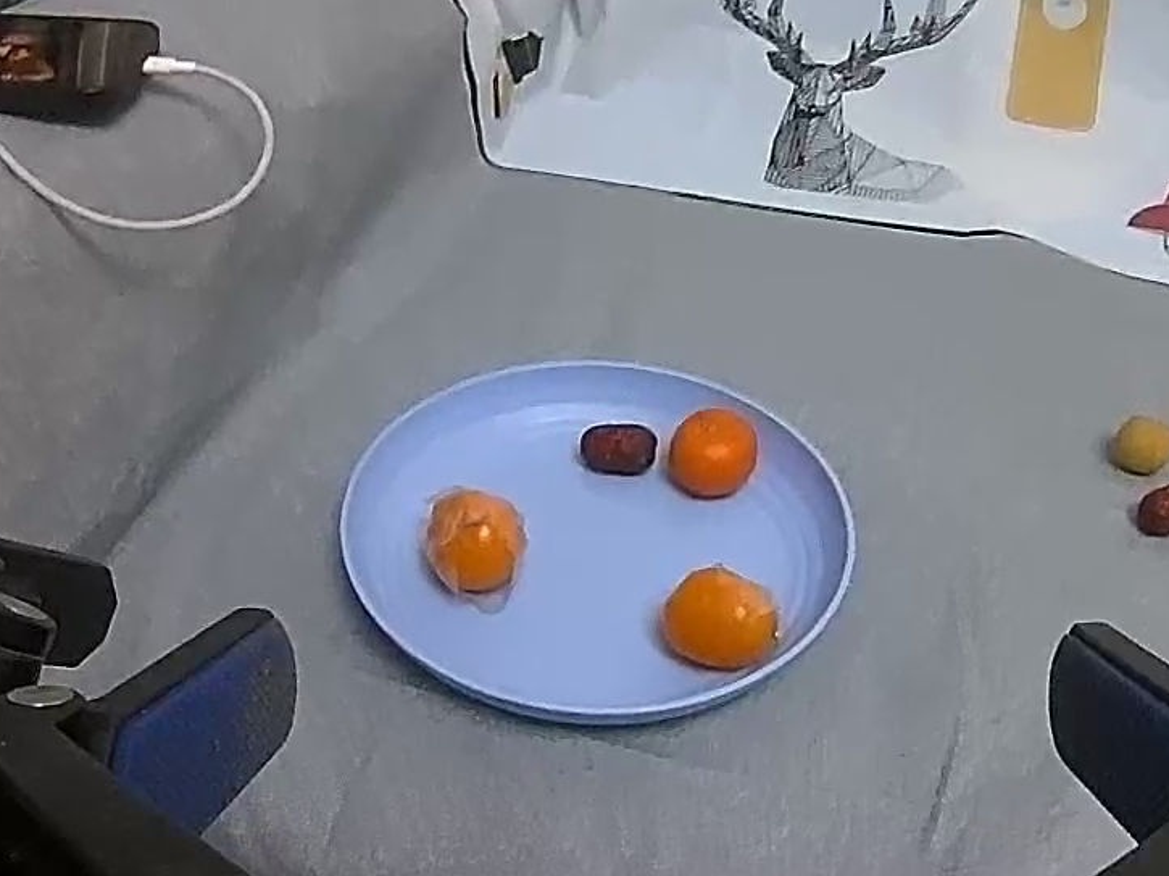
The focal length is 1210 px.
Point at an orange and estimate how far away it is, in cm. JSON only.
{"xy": [716, 620], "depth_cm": 42.1}
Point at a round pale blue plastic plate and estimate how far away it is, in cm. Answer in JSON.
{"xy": [573, 649], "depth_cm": 43.3}
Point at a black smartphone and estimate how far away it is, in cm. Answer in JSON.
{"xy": [54, 66], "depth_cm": 45.2}
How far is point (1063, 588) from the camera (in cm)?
47.2
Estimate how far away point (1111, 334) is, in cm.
62.9
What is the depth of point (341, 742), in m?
0.40
